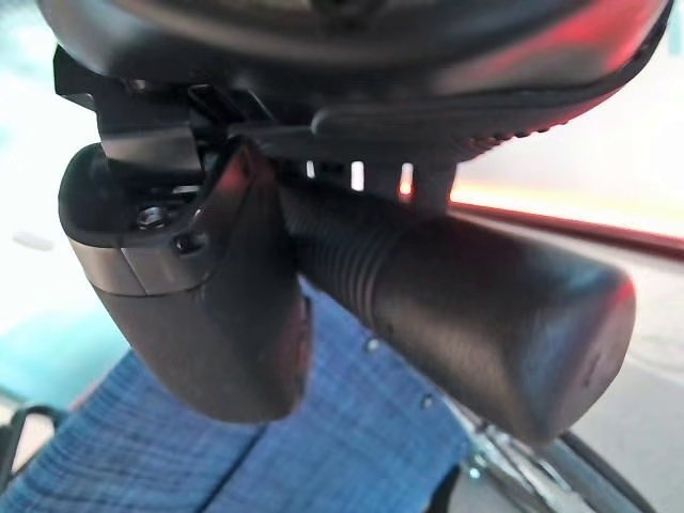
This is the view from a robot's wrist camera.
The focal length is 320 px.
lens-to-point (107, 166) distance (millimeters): 62
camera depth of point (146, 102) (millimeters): 54
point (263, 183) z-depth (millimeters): 67
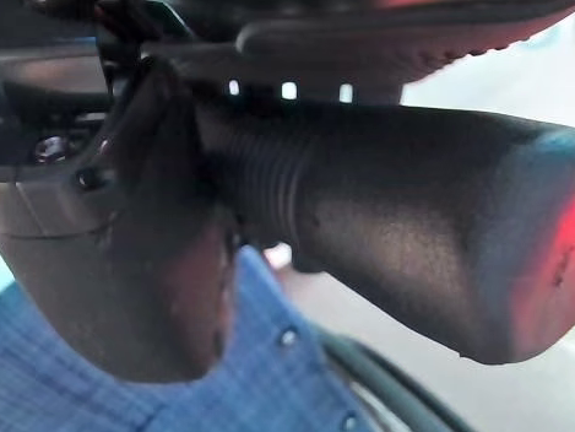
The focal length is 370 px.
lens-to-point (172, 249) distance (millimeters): 72
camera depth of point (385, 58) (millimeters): 61
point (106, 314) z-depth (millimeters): 69
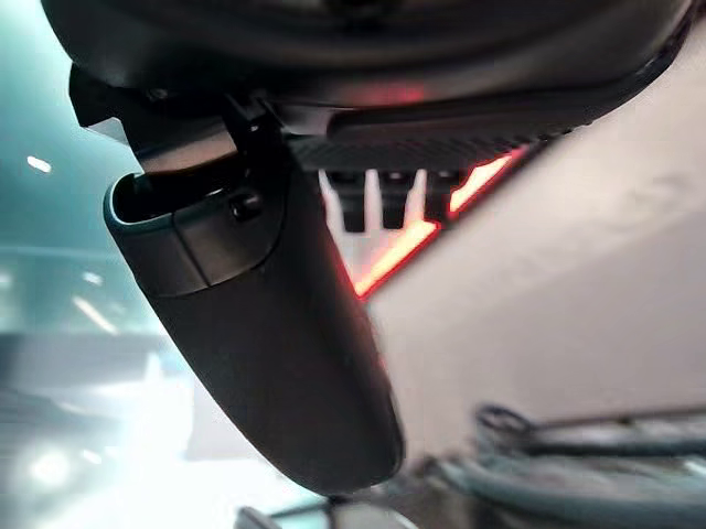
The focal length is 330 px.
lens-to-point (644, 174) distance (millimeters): 584
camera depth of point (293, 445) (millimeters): 84
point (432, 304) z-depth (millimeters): 1157
